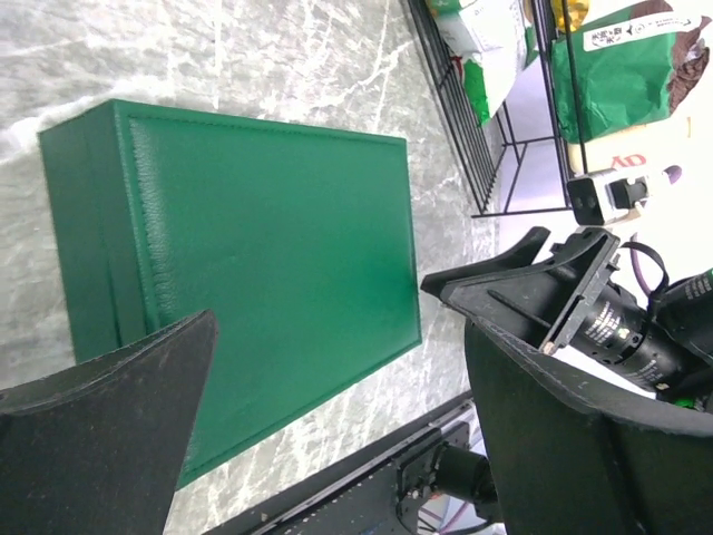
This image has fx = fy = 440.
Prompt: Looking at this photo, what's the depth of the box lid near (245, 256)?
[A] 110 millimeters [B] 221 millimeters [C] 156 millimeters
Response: [B] 221 millimeters

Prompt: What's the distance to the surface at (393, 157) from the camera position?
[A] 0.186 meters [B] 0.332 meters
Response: [B] 0.332 meters

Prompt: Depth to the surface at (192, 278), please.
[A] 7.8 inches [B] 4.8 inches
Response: [A] 7.8 inches

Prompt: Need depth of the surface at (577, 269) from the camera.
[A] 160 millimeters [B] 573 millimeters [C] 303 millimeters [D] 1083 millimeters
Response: [C] 303 millimeters

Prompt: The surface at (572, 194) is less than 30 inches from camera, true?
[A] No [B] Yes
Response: [B] Yes

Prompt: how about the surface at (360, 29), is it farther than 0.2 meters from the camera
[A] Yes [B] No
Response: [A] Yes

